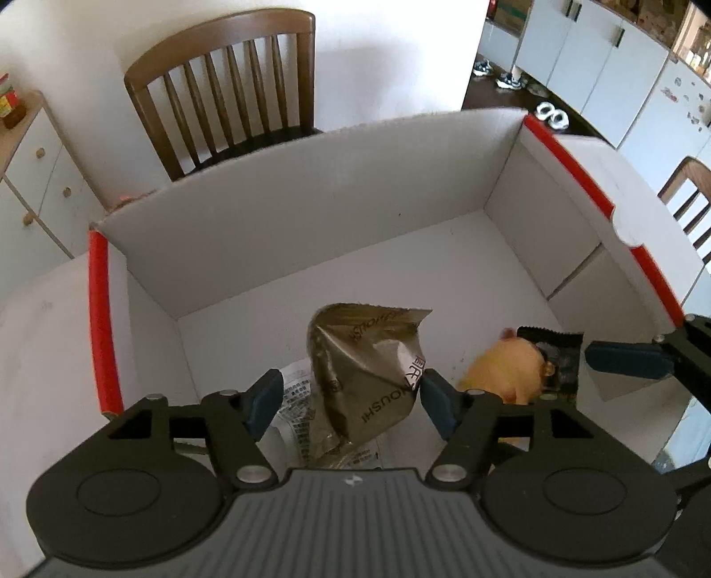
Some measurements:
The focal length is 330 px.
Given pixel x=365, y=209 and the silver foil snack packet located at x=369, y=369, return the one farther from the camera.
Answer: Pixel x=365, y=209 is further.
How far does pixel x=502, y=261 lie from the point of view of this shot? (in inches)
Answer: It's about 9.9 in away.
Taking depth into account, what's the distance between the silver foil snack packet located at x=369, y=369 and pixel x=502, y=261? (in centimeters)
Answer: Around 18.2 cm.
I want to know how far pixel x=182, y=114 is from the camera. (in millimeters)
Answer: Estimated at 618 mm.
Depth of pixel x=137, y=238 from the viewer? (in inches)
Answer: 5.6 in, roughly.
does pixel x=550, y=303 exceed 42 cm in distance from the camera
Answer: no
